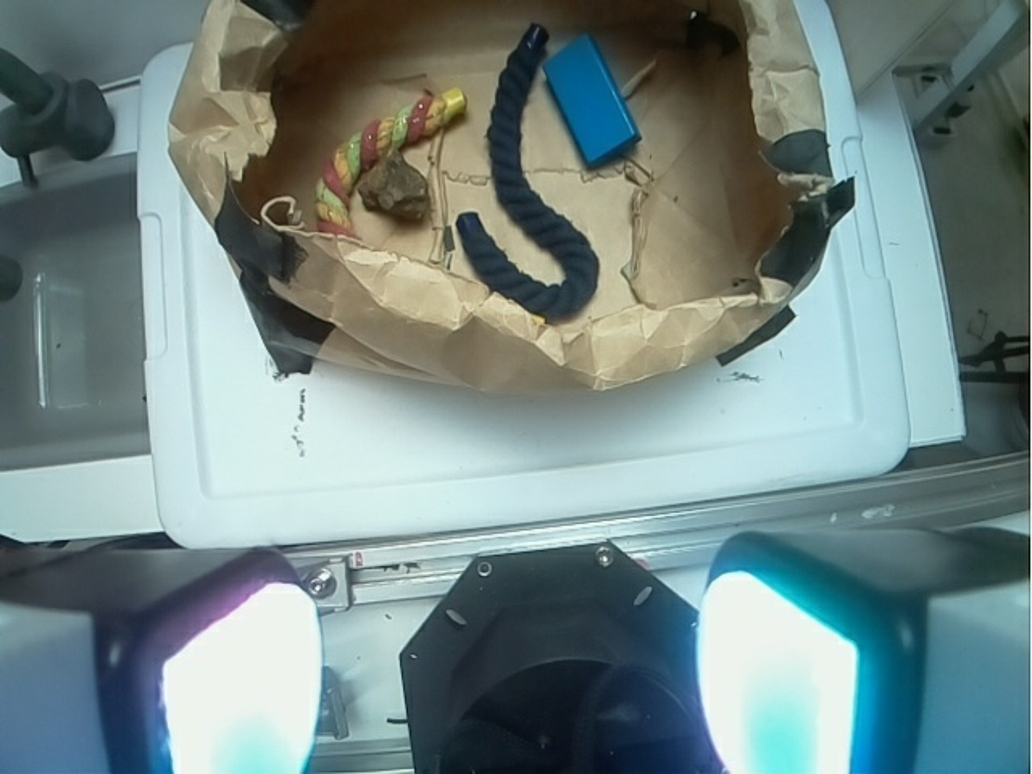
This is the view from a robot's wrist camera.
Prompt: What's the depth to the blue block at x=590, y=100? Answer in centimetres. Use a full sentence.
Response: The estimated depth of the blue block at x=590, y=100 from the camera is 28.2cm.

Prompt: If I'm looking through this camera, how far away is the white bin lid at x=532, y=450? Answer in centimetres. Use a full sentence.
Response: The distance from the camera to the white bin lid at x=532, y=450 is 29.0cm.

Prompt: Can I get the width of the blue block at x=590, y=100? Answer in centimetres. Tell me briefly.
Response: Measured across, the blue block at x=590, y=100 comes to 3.3cm.

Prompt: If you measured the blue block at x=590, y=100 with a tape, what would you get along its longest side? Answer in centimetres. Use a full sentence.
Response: The physical length of the blue block at x=590, y=100 comes to roughly 6.7cm.

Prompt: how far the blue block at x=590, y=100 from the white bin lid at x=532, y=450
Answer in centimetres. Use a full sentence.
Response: The segment joining the blue block at x=590, y=100 and the white bin lid at x=532, y=450 has a length of 19.2cm.

